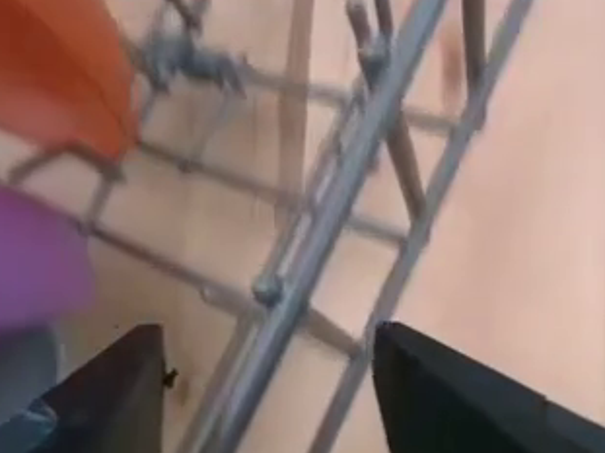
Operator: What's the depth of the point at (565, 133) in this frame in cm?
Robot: 19.9
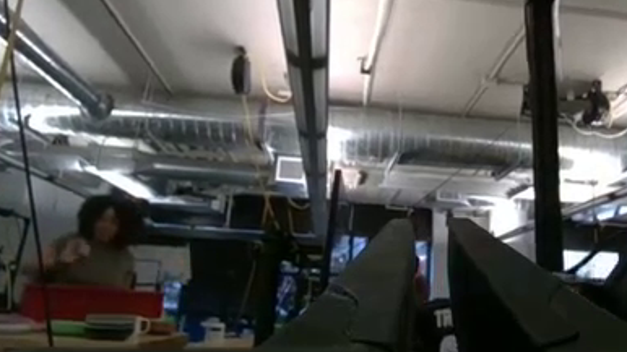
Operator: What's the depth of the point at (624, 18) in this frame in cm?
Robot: 306.7
